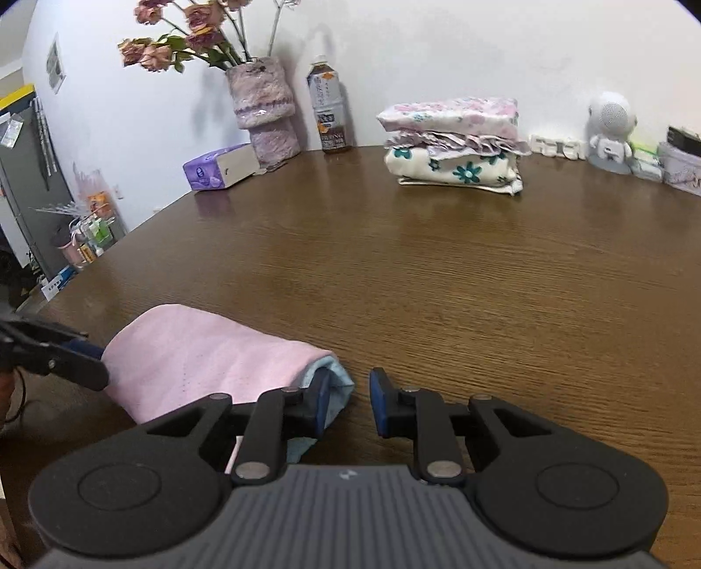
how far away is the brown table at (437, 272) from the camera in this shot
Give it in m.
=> It's 0.253 m away.
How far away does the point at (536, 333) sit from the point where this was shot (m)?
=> Maybe 0.184 m.
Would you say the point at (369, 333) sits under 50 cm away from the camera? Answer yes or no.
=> Yes
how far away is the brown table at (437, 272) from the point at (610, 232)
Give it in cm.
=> approx 20.0 cm
